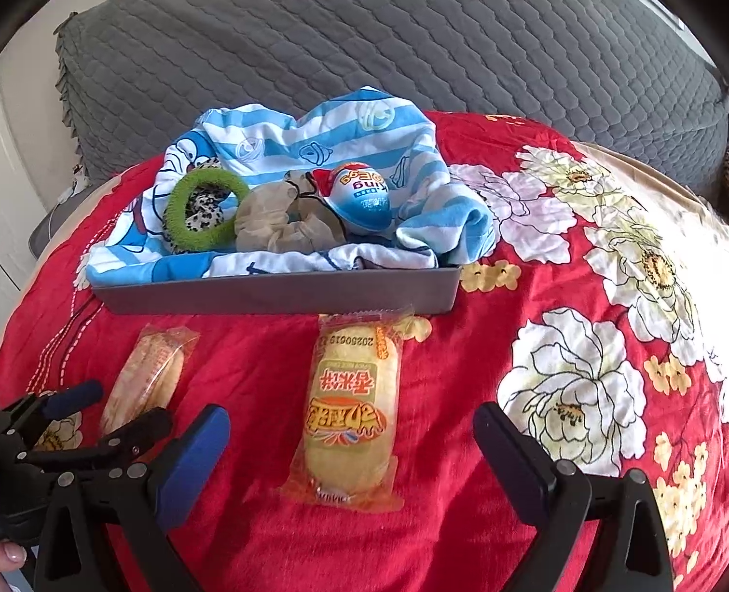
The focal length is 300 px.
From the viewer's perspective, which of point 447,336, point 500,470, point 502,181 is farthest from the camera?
point 502,181

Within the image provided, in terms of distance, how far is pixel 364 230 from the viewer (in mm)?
198

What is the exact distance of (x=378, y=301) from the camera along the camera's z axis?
167mm

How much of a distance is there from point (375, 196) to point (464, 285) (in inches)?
3.26

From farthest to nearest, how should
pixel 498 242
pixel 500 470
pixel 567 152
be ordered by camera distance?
pixel 567 152
pixel 498 242
pixel 500 470

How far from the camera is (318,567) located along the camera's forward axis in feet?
0.286

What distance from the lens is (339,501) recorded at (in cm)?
9.3

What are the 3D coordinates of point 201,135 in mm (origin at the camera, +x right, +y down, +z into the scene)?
(-191, -198, 278)

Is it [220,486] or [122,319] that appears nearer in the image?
[220,486]

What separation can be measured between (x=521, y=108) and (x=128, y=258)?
68.3cm

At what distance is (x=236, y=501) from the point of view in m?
0.112

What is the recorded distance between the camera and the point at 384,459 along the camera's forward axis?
0.340 ft

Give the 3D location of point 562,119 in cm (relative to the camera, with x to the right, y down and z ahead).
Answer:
(42.7, -39.1, 44.9)

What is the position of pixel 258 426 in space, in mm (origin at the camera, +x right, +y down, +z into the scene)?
(-56, 68, 137)

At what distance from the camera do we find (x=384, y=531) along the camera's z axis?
9.8 cm

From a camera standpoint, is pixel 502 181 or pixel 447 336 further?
pixel 502 181

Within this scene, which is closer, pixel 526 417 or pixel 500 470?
pixel 500 470

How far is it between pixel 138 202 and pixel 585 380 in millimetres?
393

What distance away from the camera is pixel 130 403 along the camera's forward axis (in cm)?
12.9

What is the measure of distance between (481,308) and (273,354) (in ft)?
0.411

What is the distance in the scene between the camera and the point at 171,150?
273mm

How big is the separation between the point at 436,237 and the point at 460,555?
14.9 cm

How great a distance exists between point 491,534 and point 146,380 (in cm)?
20.4
